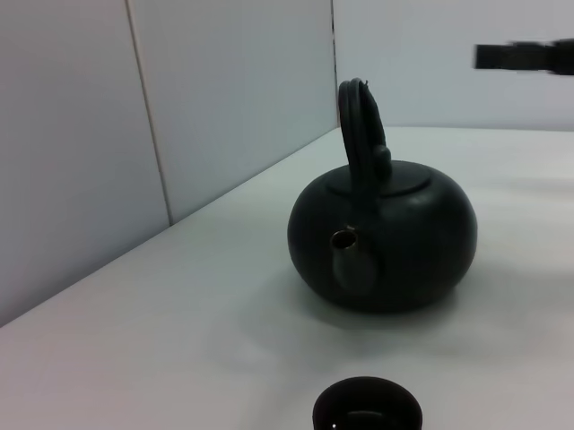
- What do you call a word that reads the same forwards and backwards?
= A palindrome
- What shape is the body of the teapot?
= Round and slightly flattened
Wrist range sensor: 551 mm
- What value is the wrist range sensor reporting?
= 551 mm
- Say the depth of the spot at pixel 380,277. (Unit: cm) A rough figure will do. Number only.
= 34
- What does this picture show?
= It shows a dark teapot on a white surface beside pale wall panels, with part of a glossy black object in the foreground.
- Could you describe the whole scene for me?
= A dark, rounded teapot with a tall upright handle sits on a smooth white surface, its spout facing the camera. Pale panels with thin seams stand behind and to the left. A glossy black round object is partly visible at the bottom edge, and a blurry dark shape pokes in at the upper right.
